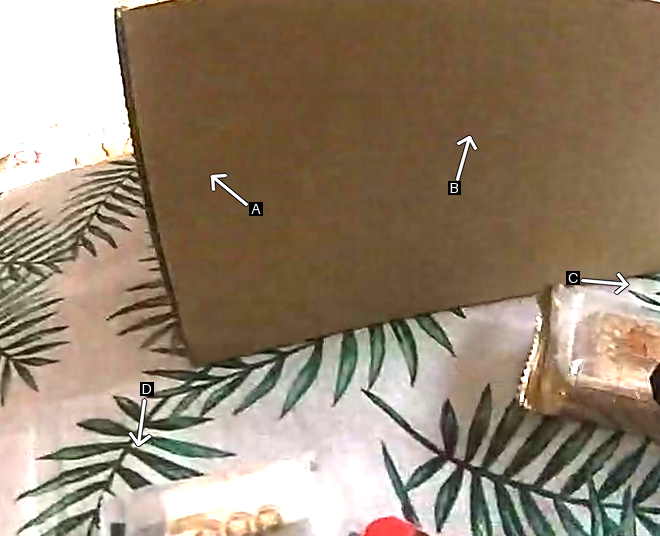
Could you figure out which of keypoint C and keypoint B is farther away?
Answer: Keypoint C.
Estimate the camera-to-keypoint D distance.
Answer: Roughly 18.5 cm.
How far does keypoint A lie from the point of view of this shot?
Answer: Roughly 17.0 cm.
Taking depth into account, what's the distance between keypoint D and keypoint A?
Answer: Roughly 8.6 cm.
